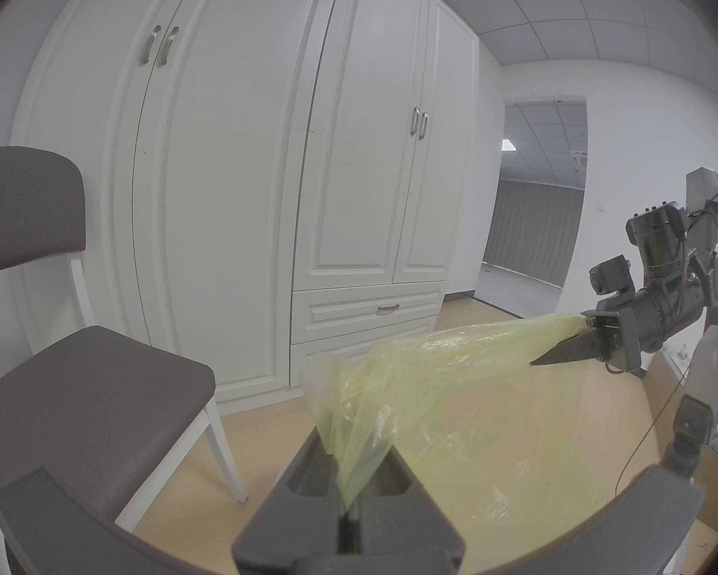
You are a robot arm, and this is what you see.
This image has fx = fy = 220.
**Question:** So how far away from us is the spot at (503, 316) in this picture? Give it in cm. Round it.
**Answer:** 208 cm.

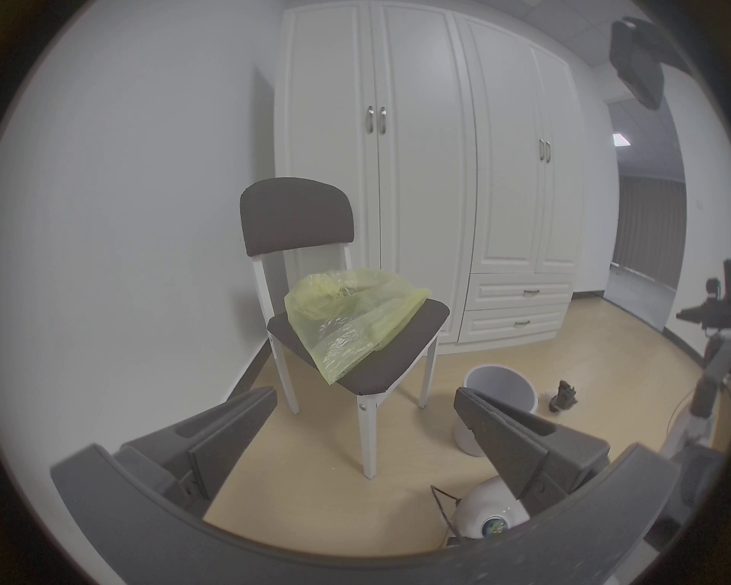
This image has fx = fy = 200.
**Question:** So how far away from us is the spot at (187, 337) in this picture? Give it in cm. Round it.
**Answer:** 47 cm.

